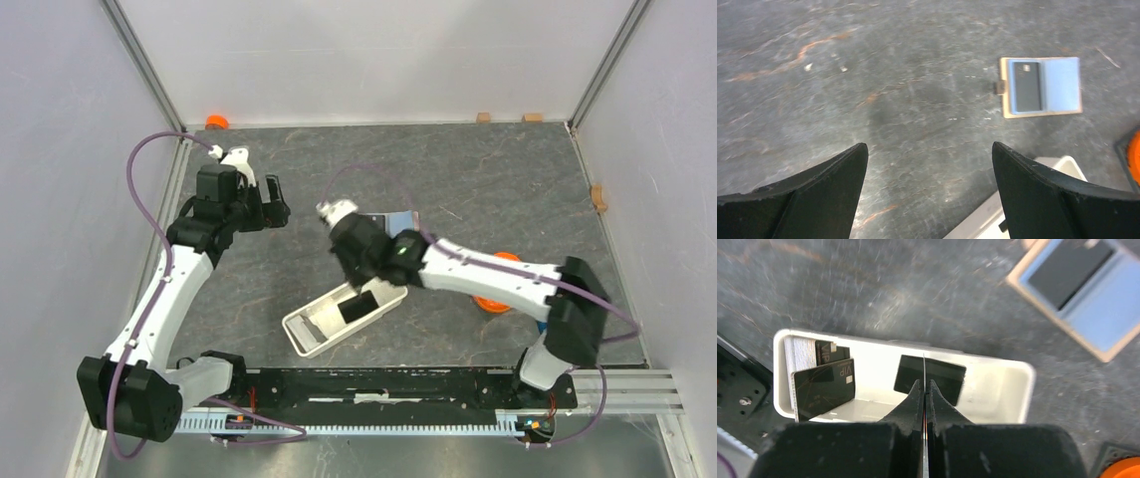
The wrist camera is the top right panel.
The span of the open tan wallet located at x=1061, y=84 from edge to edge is 4 inches.
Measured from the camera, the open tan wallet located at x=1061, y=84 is 15 inches away.
